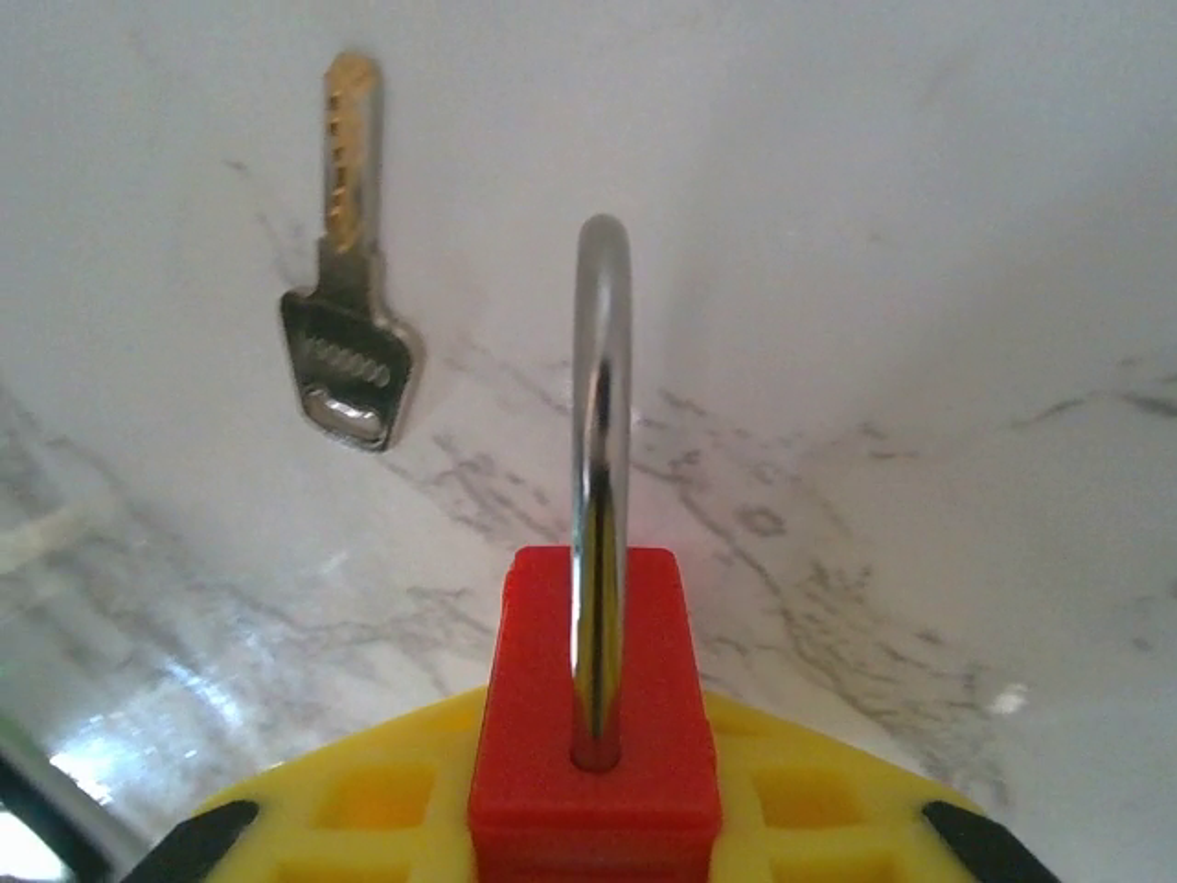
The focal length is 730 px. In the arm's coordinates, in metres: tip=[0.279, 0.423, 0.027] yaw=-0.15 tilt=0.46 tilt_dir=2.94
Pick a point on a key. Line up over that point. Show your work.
Key: pixel (346, 295)
Going straight down, the gripper lands at: (636, 662)
Error right in the picture ≈ -0.042 m
Error up in the picture ≈ 0.050 m
Picture right, in the arm's axes = (cos(yaw), sin(yaw)) = (cos(-0.15), sin(-0.15)) = (0.989, -0.149)
Picture up, in the arm's axes = (-sin(yaw), cos(yaw)) = (0.149, 0.989)
Move = error right × picture right + error up × picture up = -0.042 × (0.989, -0.149) + 0.050 × (0.149, 0.989) = (-0.034, 0.056) m
New position = tip + move = (0.279, 0.423) + (-0.034, 0.056) = (0.245, 0.479) m
Length of the move = √((-0.034)² + 0.056²) = 0.066 m
Lined up before moving (within 0.02 m)? 0.066 ≥ 0.02, so no
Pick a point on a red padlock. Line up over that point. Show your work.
Red padlock: pixel (589, 718)
Going straight down, the gripper lands at: (636, 662)
Error right in the picture ≈ 0.011 m, ignoring height (the point only appears left of the landing spot because of the viewpoint)
Error up in the picture ≈ 0.025 m, ignoring height (the point only appears below the landing spot because of the viewpoint)
Picture right, in the arm's axes = (cos(yaw), sin(yaw)) = (cos(-0.15), sin(-0.15)) = (0.989, -0.149)
Picture up, in the arm's axes = (-sin(yaw), cos(yaw)) = (0.149, 0.989)
Move = error right × picture right + error up × picture up = 0.011 × (0.989, -0.149) + 0.025 × (0.149, 0.989) = (0.015, 0.023) m
New position = tip + move = (0.279, 0.423) + (0.015, 0.023) = (0.294, 0.446) m
Length of the move = √(0.015² + 0.023²) = 0.027 m
Lined up before moving (within 0.02 m)? 0.027 ≥ 0.02, so no
